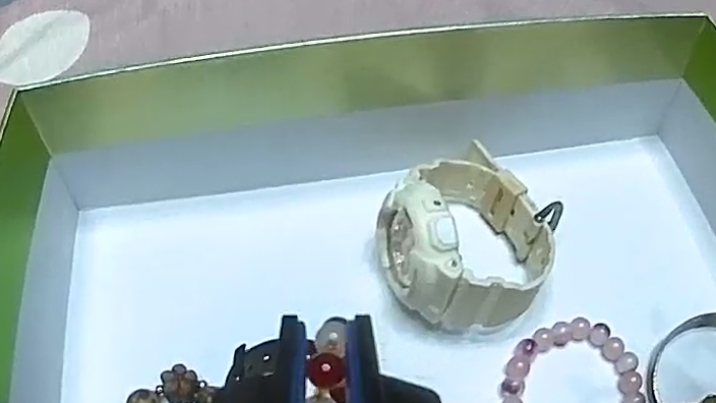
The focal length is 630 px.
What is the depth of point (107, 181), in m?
0.244
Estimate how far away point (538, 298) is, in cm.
22.1
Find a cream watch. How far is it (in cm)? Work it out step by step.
Pixel: (420, 256)
Endpoints: (396, 189), (535, 296)
Size in pixels = √((535 - 396)² + (296 - 189)²) = 175 px
Actual size ≈ 5.9 cm
Depth = focal length × actual size / size in pixels = 630 × 5.9 / 175 = 21.2 cm
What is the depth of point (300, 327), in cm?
11.8
